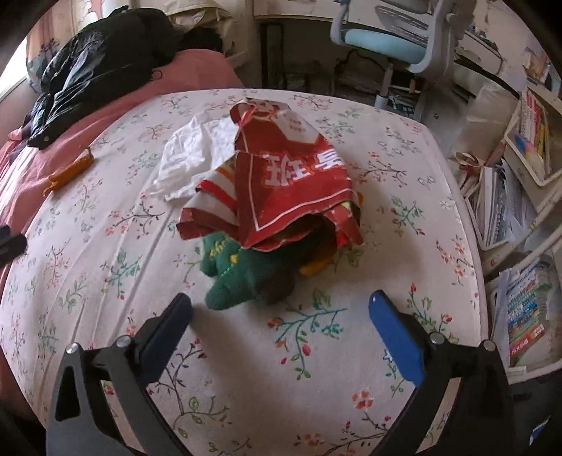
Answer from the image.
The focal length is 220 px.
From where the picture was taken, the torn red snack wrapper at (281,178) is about 0.12 m away.
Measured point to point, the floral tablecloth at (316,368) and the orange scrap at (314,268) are 0.05 m apart.
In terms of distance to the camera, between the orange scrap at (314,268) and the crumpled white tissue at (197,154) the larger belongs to the crumpled white tissue.
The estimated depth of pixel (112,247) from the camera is 0.13 m.
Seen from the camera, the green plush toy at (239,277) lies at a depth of 0.10 m.
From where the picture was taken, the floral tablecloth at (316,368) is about 0.09 m away.
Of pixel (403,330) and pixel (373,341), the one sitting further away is pixel (373,341).
